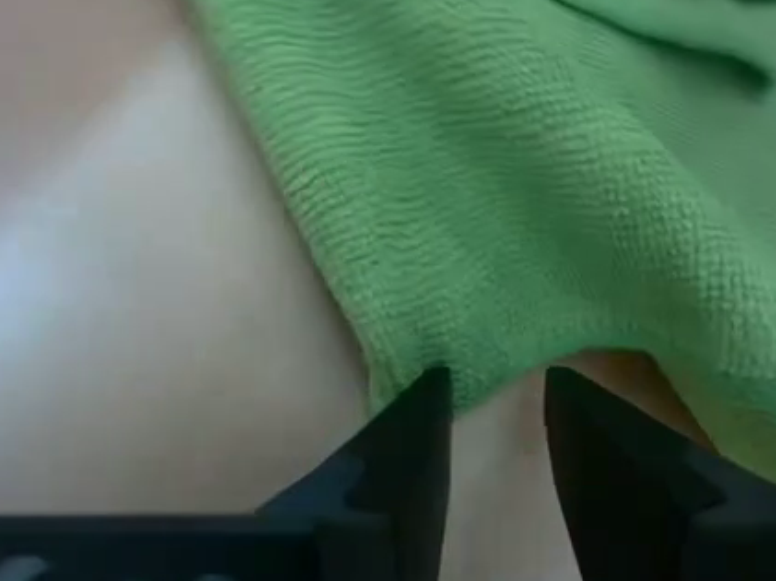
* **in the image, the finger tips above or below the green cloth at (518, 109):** below
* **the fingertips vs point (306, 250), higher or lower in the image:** lower
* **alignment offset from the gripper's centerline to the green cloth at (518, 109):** right 5 mm and up 49 mm
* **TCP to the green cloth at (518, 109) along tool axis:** 20 mm
